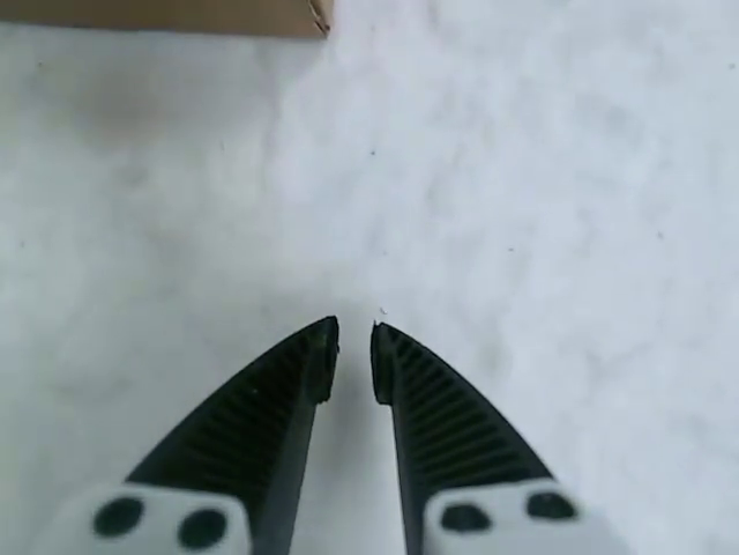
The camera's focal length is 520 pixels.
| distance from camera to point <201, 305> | 16.0 centimeters. |
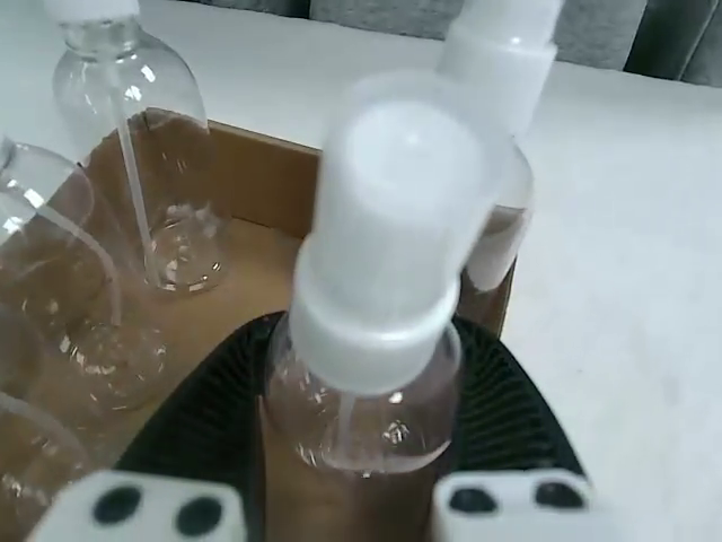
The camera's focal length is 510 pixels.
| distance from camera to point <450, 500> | 7.4 centimeters. |
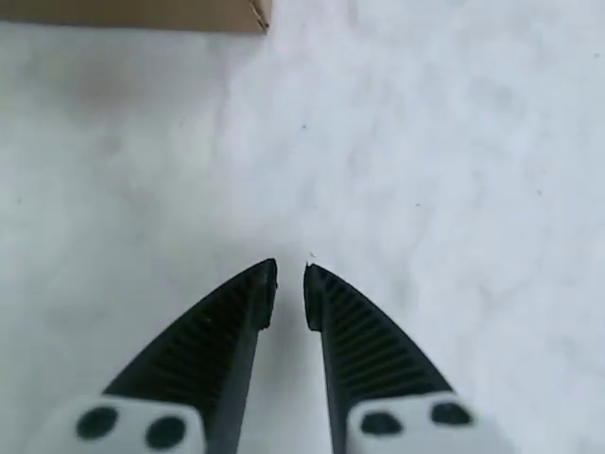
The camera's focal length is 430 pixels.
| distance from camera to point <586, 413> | 14.2 centimeters. |
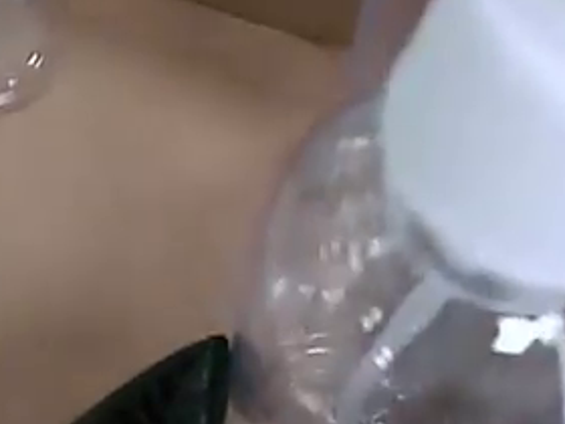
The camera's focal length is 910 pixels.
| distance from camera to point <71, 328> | 18.6 centimeters. |
